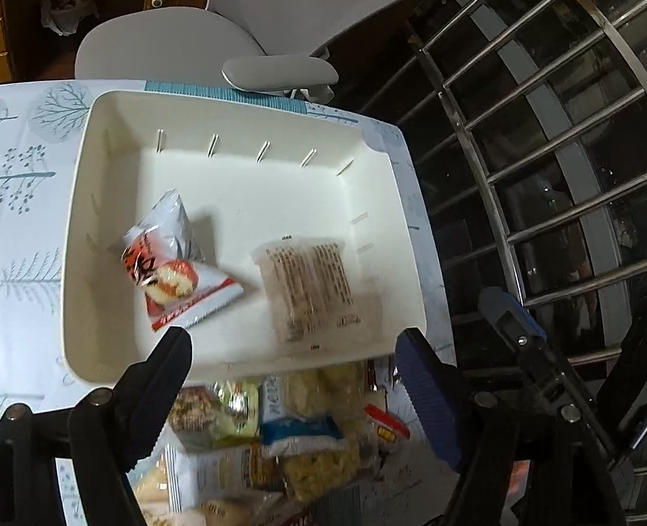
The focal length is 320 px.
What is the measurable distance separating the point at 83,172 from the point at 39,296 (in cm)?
12.9

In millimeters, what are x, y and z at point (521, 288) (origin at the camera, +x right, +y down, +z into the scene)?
(359, 49, 506)

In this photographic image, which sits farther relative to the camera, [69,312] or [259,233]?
[259,233]

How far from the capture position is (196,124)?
286mm

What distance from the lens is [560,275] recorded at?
44.7 centimetres

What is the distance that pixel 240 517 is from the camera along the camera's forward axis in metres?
0.224

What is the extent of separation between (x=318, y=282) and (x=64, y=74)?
4.313ft

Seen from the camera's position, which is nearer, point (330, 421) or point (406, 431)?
point (330, 421)

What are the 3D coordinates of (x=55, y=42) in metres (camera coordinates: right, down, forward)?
(-1.042, -0.878, 0.716)

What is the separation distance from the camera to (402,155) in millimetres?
523

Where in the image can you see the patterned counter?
(3, 260)

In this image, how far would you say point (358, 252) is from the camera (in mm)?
403

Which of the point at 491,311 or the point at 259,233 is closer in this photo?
the point at 491,311

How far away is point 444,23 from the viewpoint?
1.783 feet

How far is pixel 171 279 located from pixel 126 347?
0.088 meters

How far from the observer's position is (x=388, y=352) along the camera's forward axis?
28.5 centimetres

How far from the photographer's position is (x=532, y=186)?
1.562 ft

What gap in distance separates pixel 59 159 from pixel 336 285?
0.330 m
